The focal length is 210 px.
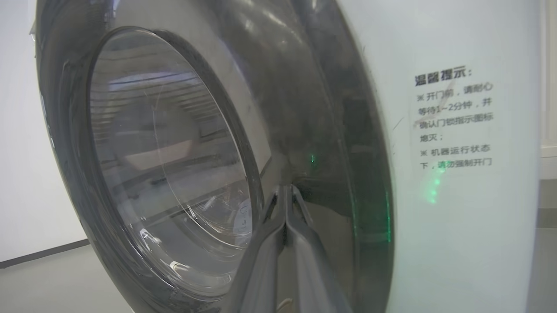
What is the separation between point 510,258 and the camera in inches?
2.85

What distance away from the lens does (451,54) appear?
69mm

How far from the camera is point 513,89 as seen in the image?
0.207 ft

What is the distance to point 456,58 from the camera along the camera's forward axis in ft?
0.226

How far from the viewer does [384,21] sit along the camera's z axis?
0.079m

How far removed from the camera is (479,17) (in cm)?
6.3

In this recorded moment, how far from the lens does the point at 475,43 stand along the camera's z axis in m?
0.065

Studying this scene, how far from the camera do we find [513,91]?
0.063 meters
